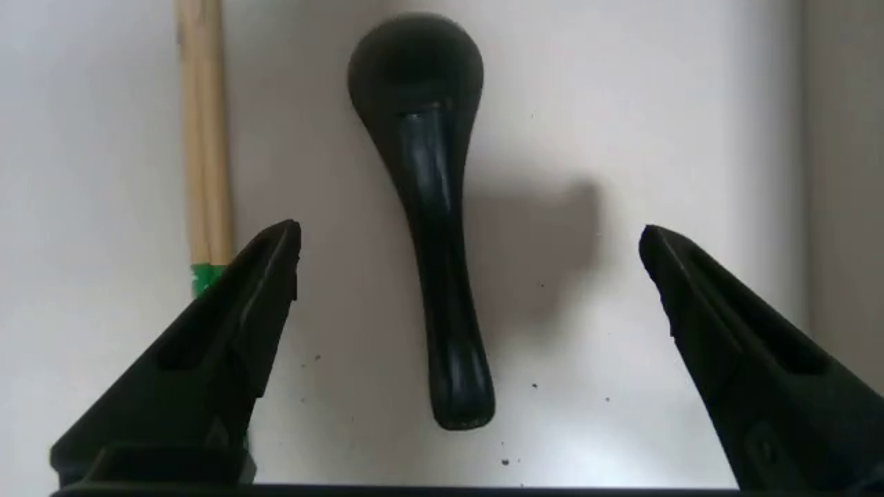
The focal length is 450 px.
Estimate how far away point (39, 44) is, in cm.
16.3
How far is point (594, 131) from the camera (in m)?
0.174
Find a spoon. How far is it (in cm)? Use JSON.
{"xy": [420, 207], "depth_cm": 15.0}
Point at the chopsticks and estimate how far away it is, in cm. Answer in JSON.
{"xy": [205, 138], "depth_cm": 16.3}
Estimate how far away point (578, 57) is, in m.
0.172
